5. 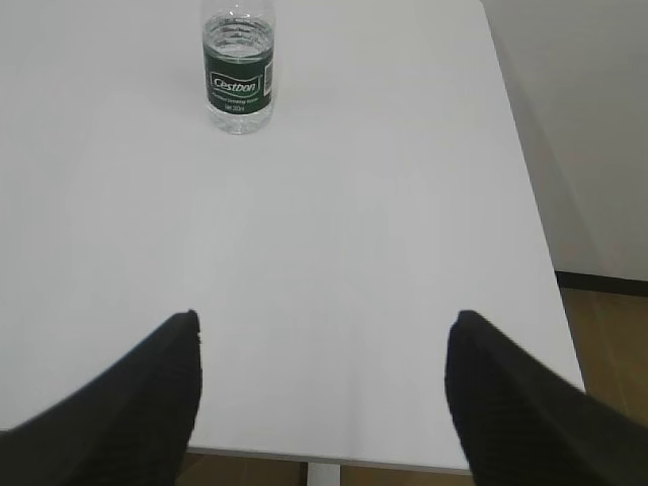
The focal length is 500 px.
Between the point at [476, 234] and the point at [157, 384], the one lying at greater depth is the point at [476, 234].
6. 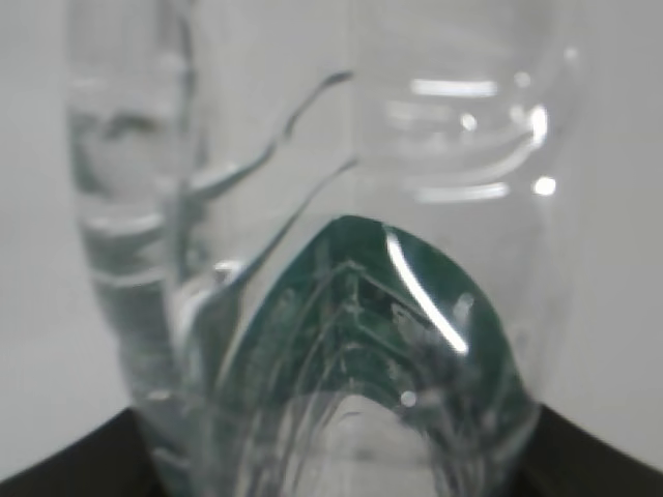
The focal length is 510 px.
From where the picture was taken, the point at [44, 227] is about 30.4 centimeters away.
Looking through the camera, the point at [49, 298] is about 31.9 centimeters away.
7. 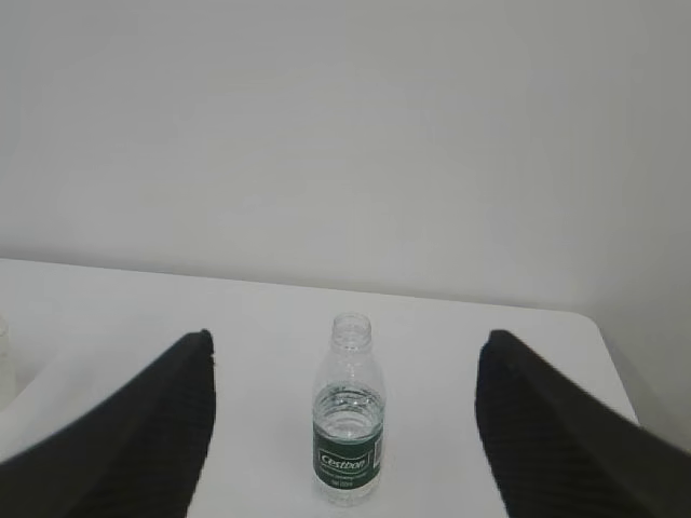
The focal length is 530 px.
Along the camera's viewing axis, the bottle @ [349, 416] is 41.5 centimeters out.
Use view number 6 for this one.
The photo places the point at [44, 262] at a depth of 31.1 centimeters.
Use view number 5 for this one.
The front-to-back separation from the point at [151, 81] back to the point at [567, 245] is 65.2 centimeters.
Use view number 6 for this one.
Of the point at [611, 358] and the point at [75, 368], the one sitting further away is the point at [75, 368].
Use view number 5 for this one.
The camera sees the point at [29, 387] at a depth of 31.5 centimeters.
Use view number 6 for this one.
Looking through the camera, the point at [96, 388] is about 34.1 centimeters away.
